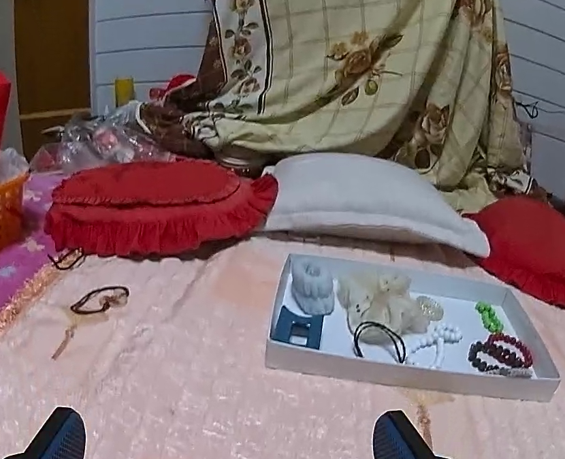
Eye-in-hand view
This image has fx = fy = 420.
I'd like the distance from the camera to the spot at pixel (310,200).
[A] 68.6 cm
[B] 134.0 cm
A
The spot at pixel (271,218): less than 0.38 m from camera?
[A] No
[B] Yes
A
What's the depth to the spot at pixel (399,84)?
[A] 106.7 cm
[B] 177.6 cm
A
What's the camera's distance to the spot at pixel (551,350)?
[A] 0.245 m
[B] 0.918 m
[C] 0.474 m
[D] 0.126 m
C
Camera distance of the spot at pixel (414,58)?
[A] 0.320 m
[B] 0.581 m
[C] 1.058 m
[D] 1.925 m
C
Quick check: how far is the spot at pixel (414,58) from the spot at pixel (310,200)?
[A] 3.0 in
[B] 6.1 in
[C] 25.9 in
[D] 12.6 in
C
